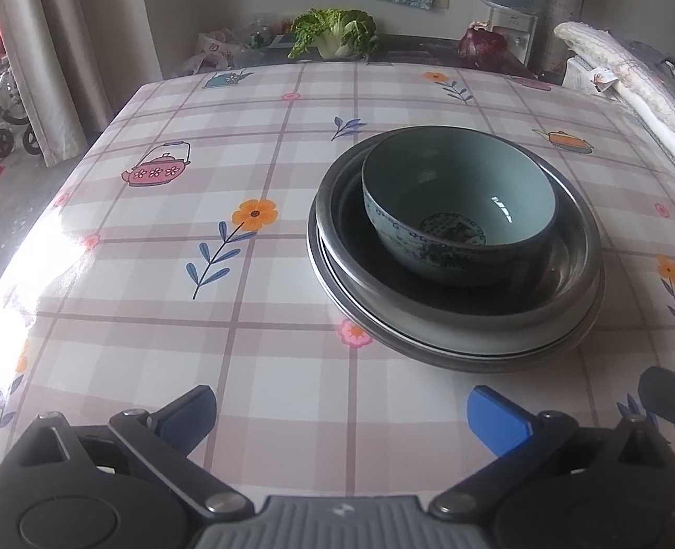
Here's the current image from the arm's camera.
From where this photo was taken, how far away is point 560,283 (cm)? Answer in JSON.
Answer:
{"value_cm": 19.4}
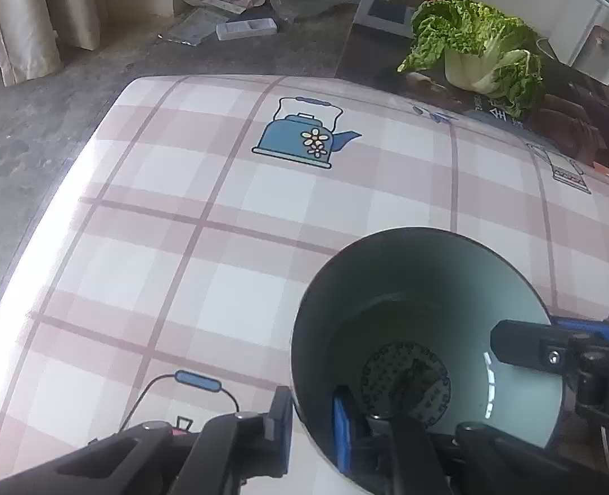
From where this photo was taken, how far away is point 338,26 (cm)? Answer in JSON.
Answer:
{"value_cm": 127.9}
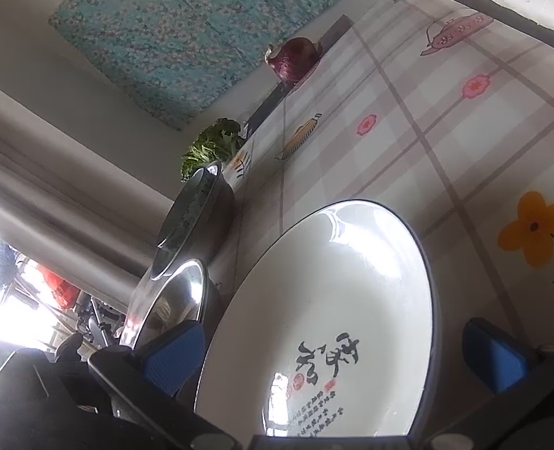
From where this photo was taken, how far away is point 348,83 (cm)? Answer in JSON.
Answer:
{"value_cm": 40.4}
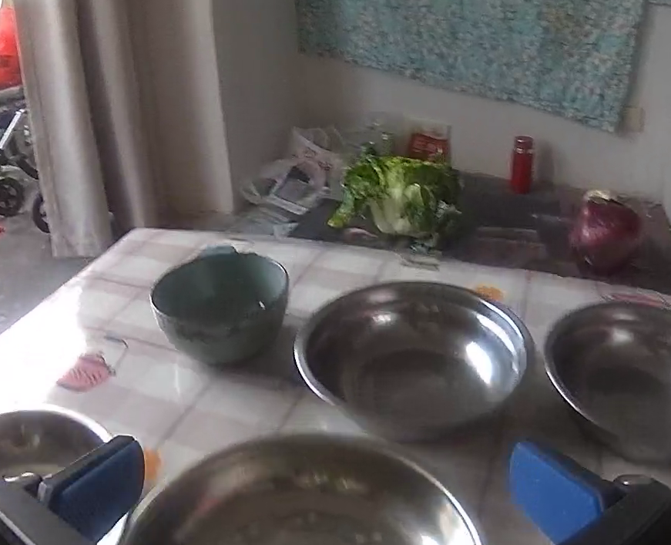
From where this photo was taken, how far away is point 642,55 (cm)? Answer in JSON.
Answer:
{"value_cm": 170.8}
